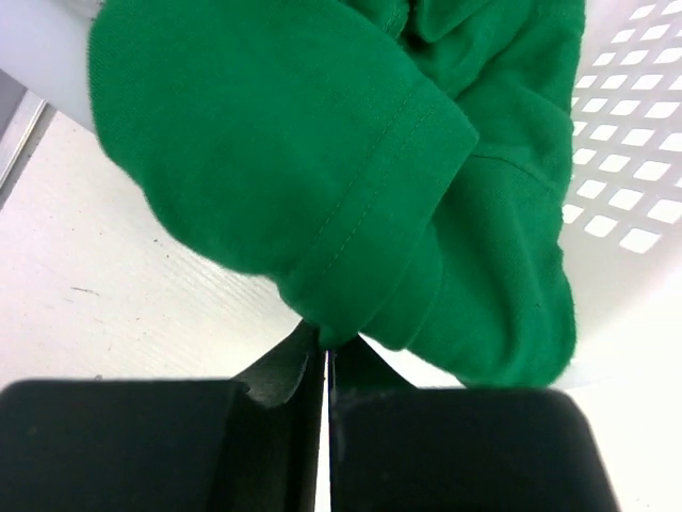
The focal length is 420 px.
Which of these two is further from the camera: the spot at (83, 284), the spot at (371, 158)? The spot at (83, 284)
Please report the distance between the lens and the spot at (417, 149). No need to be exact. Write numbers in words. Ninety-six millimetres
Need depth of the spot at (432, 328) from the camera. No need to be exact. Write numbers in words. Ninety-six millimetres
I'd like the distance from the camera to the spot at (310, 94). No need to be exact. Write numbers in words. Eighty-nine millimetres
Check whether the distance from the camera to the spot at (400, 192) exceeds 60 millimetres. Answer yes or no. Yes
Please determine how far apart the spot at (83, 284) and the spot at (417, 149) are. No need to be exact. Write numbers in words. One hundred eighty-four millimetres
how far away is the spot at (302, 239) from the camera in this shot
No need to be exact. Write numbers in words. Ninety-one millimetres
